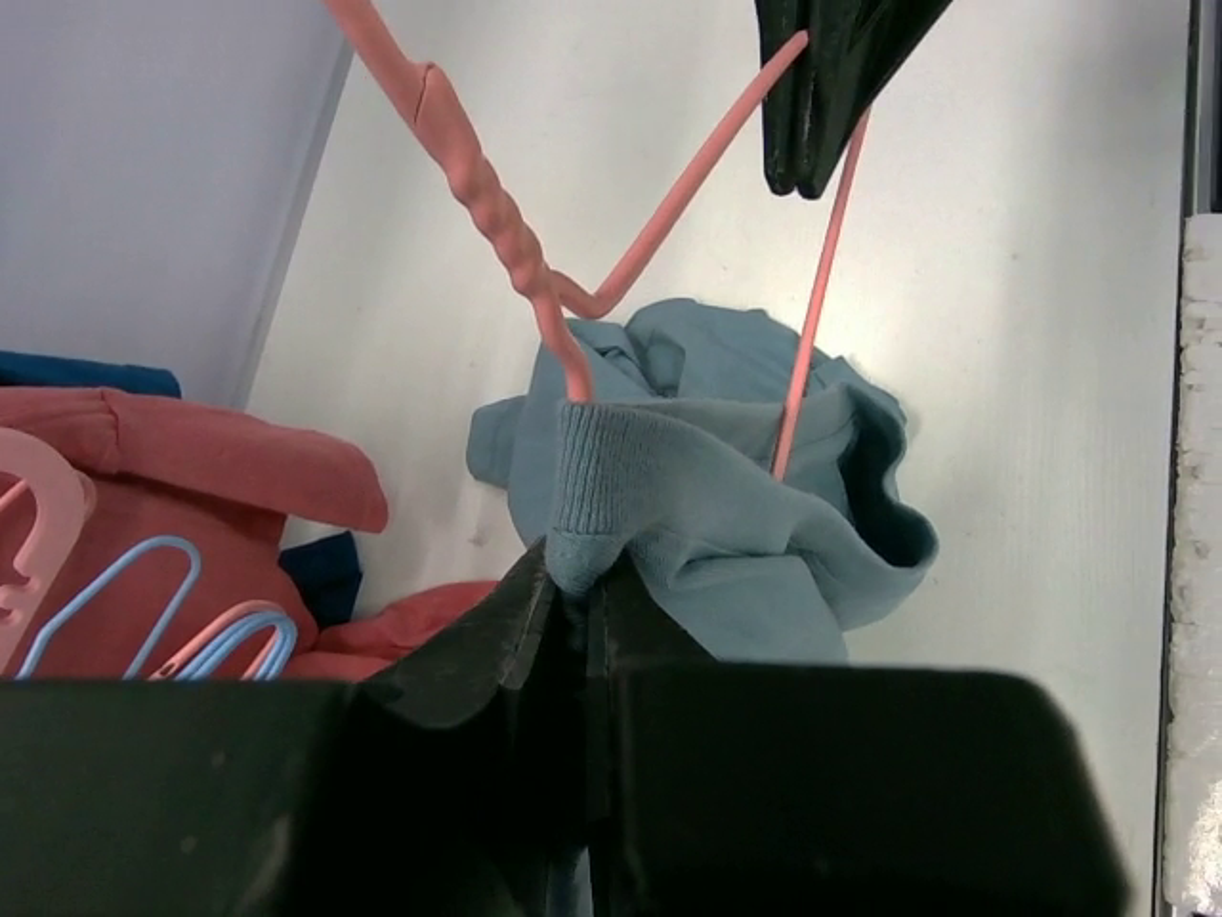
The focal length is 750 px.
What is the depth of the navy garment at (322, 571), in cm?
58.0
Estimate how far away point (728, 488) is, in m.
0.155
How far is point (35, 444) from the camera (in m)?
0.290
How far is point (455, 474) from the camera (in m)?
0.585
